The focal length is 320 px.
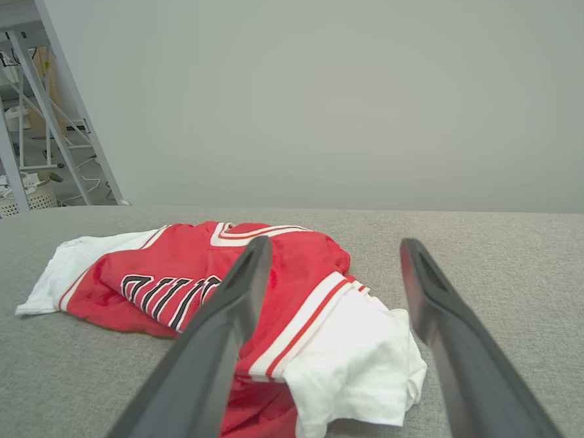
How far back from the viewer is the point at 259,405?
186 millimetres

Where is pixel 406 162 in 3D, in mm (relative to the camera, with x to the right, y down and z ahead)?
(214, -106, 585)

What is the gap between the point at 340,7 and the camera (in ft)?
1.64

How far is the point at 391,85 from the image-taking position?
1.736 ft

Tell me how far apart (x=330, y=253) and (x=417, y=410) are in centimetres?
12.9

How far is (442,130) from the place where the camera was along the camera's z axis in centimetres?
53.7

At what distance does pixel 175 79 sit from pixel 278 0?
0.26 meters

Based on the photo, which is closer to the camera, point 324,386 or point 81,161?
point 324,386

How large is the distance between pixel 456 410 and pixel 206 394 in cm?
5.0

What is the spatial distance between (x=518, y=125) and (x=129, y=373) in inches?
24.09

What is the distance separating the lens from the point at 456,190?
579 mm

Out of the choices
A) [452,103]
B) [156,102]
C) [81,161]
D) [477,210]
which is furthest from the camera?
[81,161]

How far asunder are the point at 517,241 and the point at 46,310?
0.48 m

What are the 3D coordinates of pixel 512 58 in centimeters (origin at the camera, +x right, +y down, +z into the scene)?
(33.4, -24.5, 45.1)

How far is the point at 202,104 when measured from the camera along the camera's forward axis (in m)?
0.67

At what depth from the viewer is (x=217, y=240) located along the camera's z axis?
34.0cm

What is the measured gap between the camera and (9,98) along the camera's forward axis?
84.07 inches

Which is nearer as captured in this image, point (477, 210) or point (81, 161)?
point (477, 210)

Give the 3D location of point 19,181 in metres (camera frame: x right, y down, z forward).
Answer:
(-0.917, -0.127, 1.152)

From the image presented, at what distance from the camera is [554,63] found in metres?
0.43

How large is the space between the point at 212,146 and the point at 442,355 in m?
0.70

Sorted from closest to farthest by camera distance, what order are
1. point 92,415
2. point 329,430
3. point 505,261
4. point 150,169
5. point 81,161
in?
point 329,430
point 92,415
point 505,261
point 150,169
point 81,161

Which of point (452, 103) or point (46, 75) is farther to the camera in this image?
point (46, 75)
